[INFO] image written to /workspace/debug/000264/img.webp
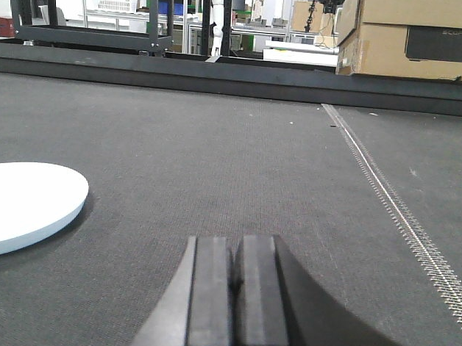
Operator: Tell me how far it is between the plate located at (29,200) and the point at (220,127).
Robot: About 0.398 meters
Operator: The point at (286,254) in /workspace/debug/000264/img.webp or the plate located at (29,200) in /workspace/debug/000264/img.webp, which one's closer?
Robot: The point at (286,254) in /workspace/debug/000264/img.webp
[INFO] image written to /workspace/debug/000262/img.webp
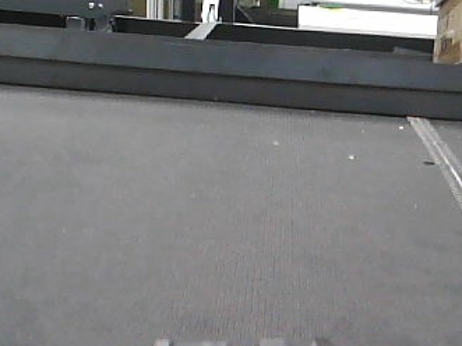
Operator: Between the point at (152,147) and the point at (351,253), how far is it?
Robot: About 0.316 meters
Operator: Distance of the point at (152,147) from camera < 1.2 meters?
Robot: Yes
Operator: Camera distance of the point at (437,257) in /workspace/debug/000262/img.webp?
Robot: About 0.574 meters
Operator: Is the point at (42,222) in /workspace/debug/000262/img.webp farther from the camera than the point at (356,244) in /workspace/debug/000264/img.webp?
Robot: Yes
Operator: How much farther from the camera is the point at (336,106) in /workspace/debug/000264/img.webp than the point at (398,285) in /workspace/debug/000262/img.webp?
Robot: 0.423 meters
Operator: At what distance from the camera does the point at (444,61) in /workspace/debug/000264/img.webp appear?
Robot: About 0.873 meters
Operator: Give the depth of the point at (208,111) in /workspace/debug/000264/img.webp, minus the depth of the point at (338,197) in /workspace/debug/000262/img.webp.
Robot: 0.145 meters
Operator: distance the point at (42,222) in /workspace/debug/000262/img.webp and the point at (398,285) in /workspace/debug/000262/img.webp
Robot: About 0.304 meters
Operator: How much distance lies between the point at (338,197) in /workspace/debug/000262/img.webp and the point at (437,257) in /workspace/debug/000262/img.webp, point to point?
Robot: About 0.138 meters
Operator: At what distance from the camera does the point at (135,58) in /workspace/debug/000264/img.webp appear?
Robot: About 0.964 meters
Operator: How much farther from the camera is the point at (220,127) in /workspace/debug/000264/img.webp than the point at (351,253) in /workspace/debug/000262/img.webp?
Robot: 0.155 meters
